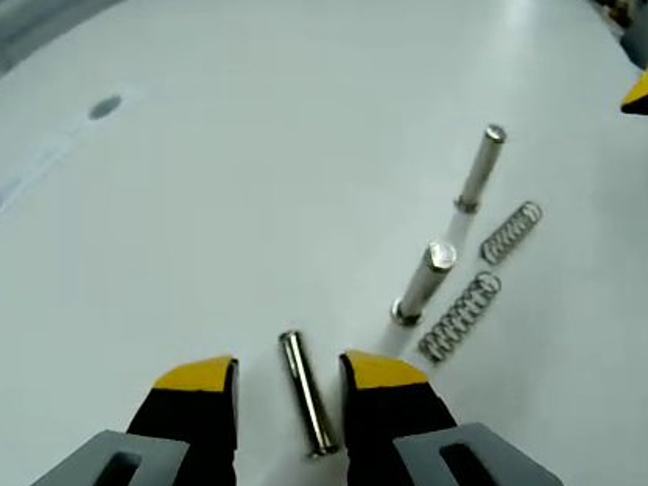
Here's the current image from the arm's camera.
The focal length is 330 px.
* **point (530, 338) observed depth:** 5.7 inches.
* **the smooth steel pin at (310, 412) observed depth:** 5.1 inches.
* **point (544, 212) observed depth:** 7.4 inches.
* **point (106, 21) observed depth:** 18.9 inches.
